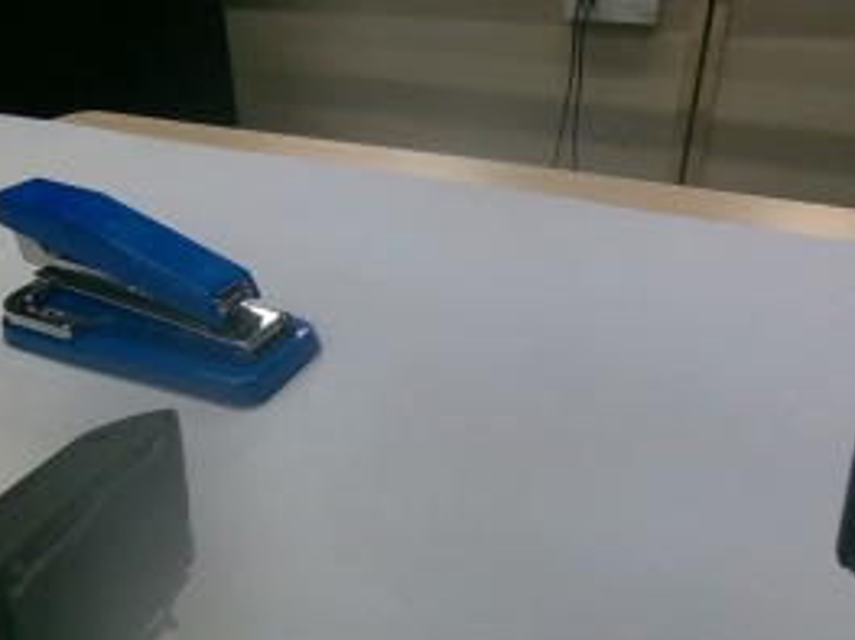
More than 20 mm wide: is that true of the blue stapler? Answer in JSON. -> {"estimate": true}
